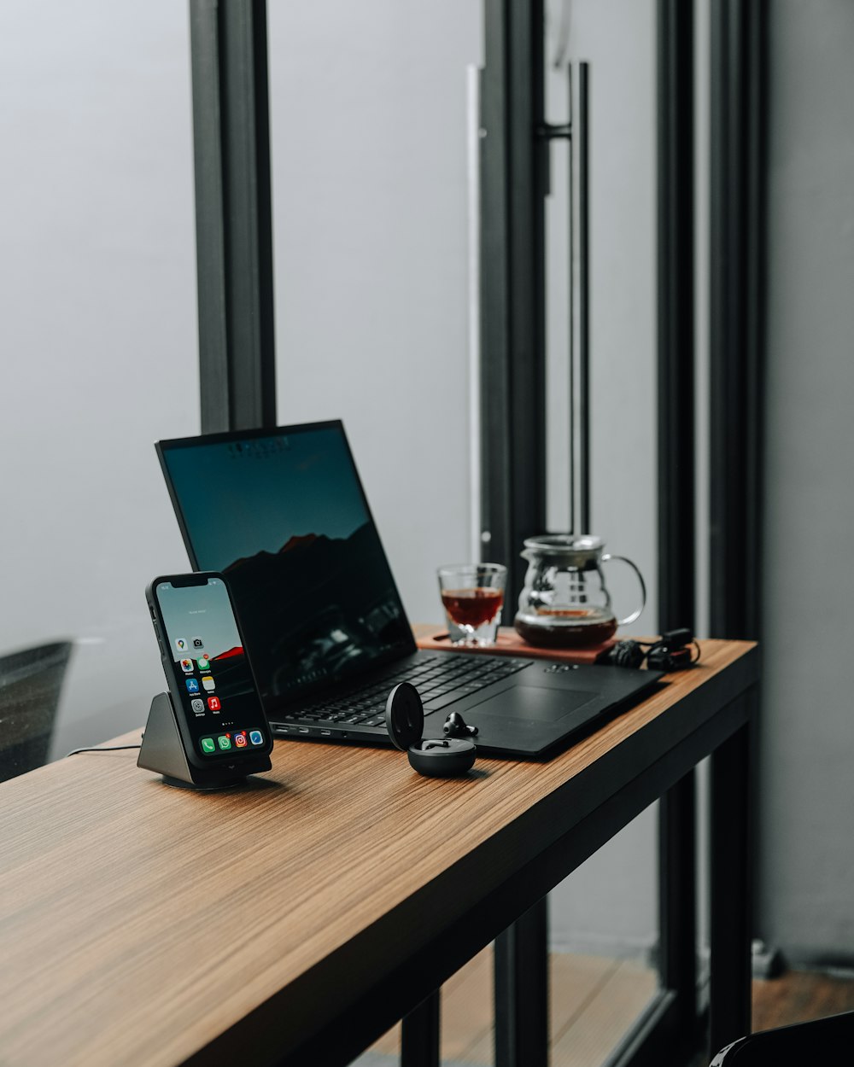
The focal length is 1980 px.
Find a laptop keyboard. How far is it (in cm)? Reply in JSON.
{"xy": [425, 679], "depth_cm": 173.0}
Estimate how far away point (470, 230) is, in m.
2.302
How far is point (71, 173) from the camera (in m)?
1.615
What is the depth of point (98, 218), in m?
1.645
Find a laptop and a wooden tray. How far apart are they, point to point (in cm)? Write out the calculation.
Laptop: at (353, 605), depth ~ 176.2 cm
Wooden tray: at (515, 648), depth ~ 190.0 cm
Offset across the image ~ 15.7 cm
Depth offset = 190.0 - 176.2 = 13.8 cm
Straight-line distance = sqrt(offset across the image**2 + depth offset**2) = sqrt(15.7**2 + 13.8**2) = 20.9 cm
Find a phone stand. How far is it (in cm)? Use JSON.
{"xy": [175, 755], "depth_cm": 143.6}
